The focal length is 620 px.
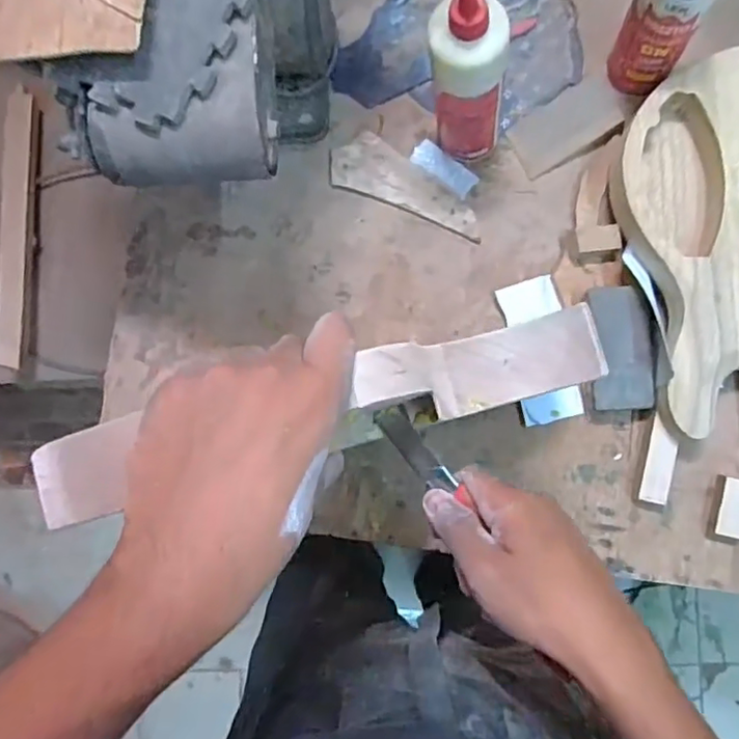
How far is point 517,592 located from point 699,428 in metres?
0.360

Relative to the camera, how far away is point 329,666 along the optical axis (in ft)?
1.695

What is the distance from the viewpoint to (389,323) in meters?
0.651

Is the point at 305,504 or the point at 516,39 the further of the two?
the point at 516,39

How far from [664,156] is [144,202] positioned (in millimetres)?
547

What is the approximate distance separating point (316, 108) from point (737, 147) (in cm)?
42.1

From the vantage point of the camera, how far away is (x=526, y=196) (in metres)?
0.651

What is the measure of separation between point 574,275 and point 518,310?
0.067m

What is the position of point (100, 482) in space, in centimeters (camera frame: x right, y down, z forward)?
(-10.8, 4.6, 26.1)

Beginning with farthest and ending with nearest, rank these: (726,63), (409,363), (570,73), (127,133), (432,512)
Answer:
(570,73), (726,63), (127,133), (432,512), (409,363)

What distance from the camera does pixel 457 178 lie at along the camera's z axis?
0.661m

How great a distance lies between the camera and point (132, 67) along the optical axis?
16.31 inches

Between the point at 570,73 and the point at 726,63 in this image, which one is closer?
the point at 726,63

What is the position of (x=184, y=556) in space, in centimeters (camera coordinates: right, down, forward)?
(-7.0, 7.2, 24.3)

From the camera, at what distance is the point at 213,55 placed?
420 millimetres

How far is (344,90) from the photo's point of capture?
26.86 inches

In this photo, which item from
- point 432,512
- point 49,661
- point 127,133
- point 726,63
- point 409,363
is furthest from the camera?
point 726,63

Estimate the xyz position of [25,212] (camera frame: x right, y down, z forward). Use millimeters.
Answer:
(-571, -262, 1097)

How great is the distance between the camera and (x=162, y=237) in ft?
2.273

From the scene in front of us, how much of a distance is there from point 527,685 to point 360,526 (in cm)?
23.6

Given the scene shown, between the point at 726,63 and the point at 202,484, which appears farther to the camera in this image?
the point at 726,63

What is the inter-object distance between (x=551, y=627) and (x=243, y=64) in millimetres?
395

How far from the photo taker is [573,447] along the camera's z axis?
0.615 metres
